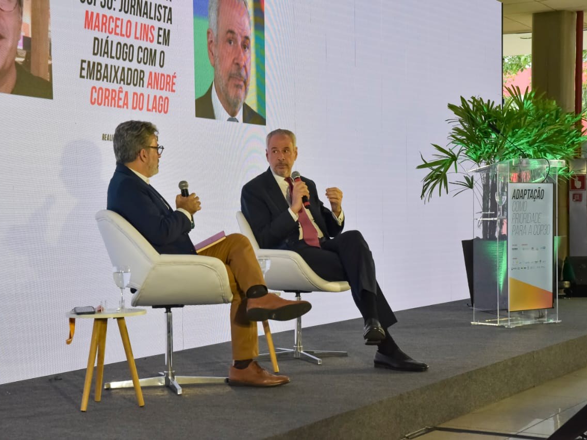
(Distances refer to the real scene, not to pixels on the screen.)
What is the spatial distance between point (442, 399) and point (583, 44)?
10.2 metres

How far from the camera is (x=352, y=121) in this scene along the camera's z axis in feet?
20.1

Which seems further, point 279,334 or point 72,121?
point 279,334

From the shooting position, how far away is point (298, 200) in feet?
12.9

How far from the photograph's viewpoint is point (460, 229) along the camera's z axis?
7.56m

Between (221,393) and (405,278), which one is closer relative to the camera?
(221,393)

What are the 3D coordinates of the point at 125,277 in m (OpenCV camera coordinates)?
(-0.65, 0.22, 3.09)

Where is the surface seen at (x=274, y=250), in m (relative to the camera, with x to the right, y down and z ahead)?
(-0.09, 0.15, 3.92)

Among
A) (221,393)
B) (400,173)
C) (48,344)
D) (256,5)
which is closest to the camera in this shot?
(221,393)

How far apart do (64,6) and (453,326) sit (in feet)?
10.5

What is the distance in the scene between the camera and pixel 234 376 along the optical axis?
3422 mm

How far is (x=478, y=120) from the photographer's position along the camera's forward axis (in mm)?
5632

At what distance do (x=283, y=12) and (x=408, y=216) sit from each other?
7.16ft

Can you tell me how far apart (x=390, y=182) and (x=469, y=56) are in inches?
76.6

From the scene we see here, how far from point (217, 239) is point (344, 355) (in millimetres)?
1202

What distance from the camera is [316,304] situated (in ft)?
18.7

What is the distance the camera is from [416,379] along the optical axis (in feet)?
11.6

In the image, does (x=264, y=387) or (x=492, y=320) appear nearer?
(x=264, y=387)

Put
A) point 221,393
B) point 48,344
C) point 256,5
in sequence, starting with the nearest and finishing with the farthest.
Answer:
point 221,393 → point 48,344 → point 256,5

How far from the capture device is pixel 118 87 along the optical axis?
14.0 ft

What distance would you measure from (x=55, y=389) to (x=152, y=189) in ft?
3.27

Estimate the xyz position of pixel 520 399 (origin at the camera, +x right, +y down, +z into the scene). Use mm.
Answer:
(1161, 920, 4073)

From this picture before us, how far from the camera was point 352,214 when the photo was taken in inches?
240
